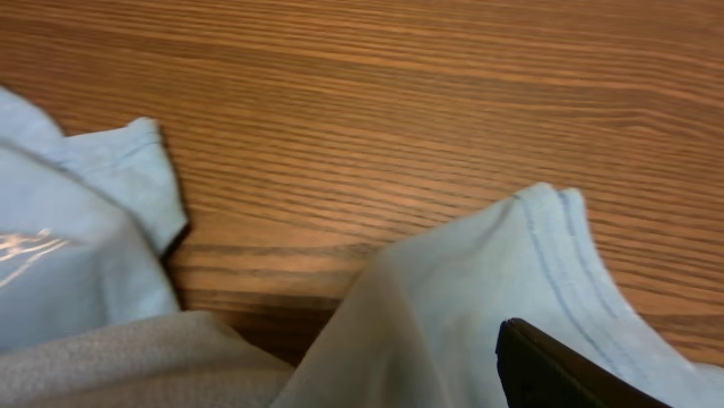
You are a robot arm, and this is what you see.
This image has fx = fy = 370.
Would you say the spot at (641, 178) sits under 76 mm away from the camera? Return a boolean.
False

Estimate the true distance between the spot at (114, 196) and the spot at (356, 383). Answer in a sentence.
Measured point to point, the spot at (114, 196) and the spot at (356, 383) are 148 mm apart.

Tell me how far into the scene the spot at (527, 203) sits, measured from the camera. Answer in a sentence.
From the lens, the spot at (527, 203) is about 171 mm away.

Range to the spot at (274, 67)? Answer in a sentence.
The estimated depth of the spot at (274, 67) from the camera is 202 mm.

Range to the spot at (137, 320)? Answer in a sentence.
The camera is separated from the spot at (137, 320) by 157 mm.

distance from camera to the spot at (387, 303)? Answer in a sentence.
The scene depth at the spot at (387, 303) is 162 mm.

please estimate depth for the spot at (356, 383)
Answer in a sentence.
The spot at (356, 383) is at a depth of 154 mm.

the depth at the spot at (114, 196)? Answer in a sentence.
The camera sees the spot at (114, 196) at a depth of 182 mm.

